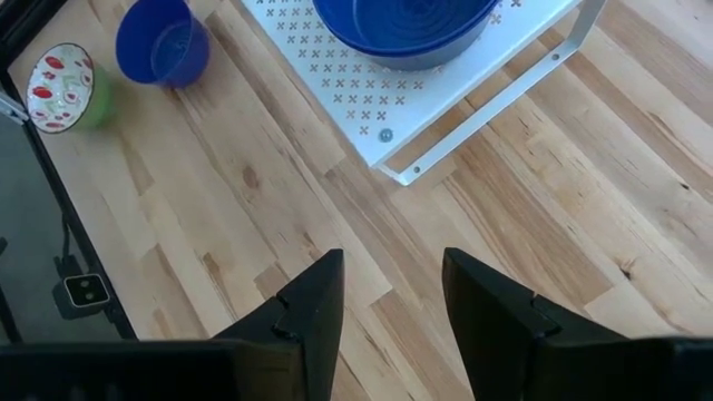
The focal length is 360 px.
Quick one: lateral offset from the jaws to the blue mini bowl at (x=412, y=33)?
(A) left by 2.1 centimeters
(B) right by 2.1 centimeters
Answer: B
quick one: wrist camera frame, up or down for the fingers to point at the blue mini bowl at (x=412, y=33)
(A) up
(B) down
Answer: A
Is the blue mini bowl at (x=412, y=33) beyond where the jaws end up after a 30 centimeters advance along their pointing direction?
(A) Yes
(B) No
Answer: B
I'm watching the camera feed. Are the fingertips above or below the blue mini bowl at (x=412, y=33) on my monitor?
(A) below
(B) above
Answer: A
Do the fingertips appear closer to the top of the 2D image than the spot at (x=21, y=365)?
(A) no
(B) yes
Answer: B
